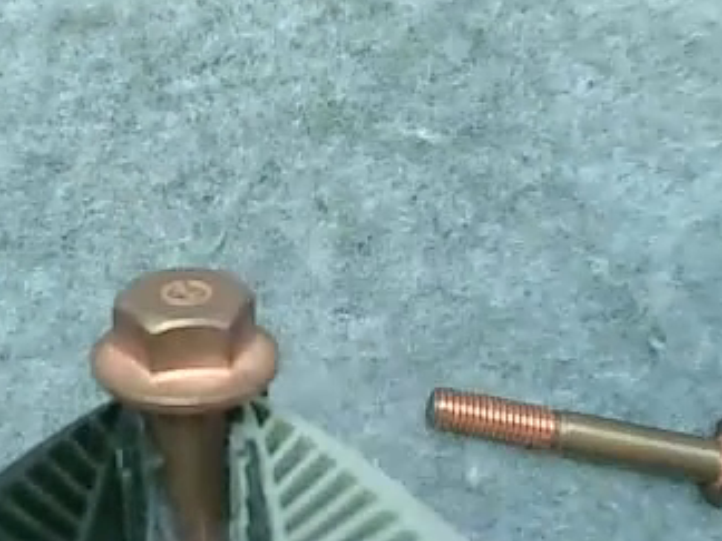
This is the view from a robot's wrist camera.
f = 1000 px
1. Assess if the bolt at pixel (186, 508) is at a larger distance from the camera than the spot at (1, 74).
No
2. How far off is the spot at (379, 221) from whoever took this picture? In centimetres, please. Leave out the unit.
22.3
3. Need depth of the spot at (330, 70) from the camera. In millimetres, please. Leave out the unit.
214
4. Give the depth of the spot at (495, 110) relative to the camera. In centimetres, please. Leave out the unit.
22.0
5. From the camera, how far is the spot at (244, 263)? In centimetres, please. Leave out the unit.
22.3
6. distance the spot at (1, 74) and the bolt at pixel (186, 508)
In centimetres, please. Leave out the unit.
13.0
